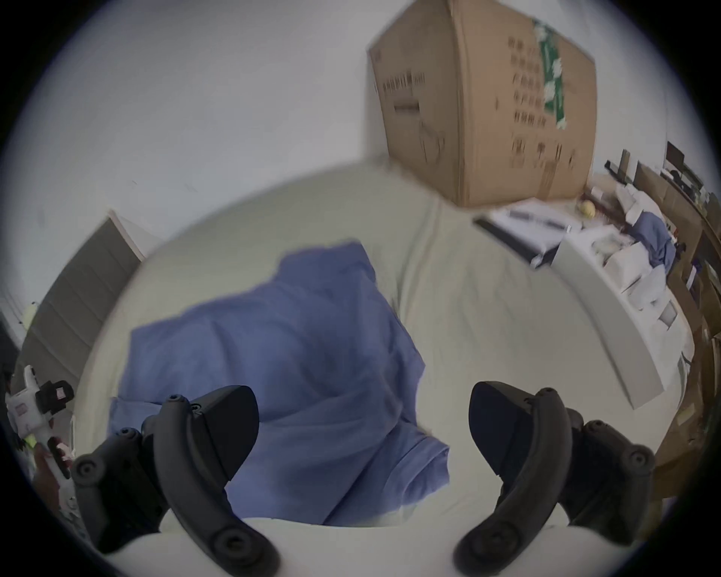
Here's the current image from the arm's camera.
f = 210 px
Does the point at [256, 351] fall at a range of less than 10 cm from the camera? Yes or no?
No.

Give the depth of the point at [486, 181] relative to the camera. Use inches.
About 14.3 in.

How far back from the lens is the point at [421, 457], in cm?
About 14.2 cm.

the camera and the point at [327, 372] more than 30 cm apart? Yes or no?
No.

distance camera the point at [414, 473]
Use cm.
About 13.2 cm.

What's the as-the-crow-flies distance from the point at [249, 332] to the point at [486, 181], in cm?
About 52.2 cm.

